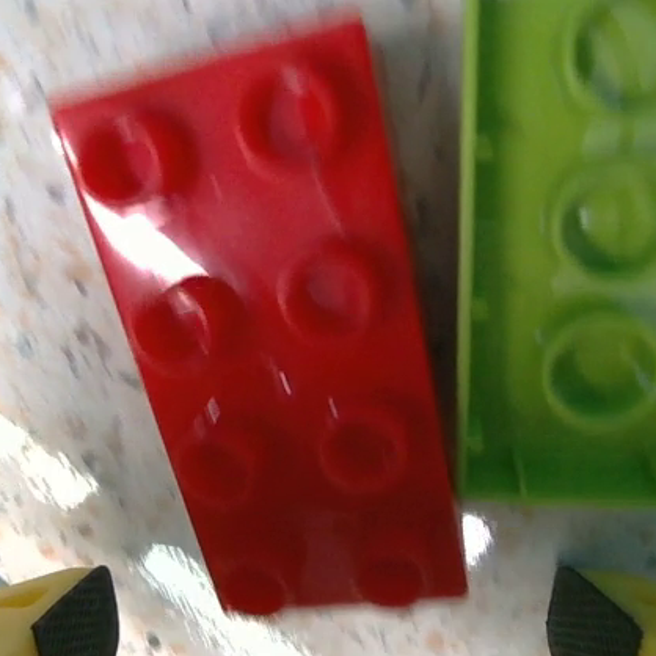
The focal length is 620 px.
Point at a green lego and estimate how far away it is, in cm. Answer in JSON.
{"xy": [641, 129], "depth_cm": 5.9}
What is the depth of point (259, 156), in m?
0.06
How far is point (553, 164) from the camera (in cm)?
6.1
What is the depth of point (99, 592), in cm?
8.7
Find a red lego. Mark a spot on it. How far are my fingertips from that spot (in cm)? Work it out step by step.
Where the fingertips would meet: at (333, 598), depth ≈ 9.3 cm
Red lego: at (236, 176), depth ≈ 5.8 cm
Ahead = object depth − fingertip depth = 5.8 − 9.3 = -3.5 cm
Right of the fingertips ≈ -1.0 cm
Down from the fingertips ≈ -5.3 cm
Total distance = √(ahead² + right² + down²) = √((-3.5)² + (-1.0)² + (-5.3)²) = 6.4 cm
